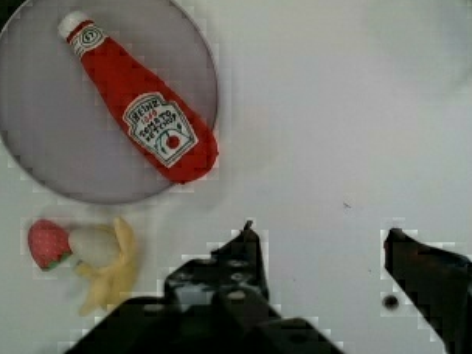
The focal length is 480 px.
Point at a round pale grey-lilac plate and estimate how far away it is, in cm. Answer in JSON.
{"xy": [42, 128], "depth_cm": 53.5}
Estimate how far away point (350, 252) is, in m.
0.541
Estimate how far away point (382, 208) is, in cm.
54.4
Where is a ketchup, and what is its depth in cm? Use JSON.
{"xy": [135, 111], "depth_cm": 48.0}
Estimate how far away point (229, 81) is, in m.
0.554
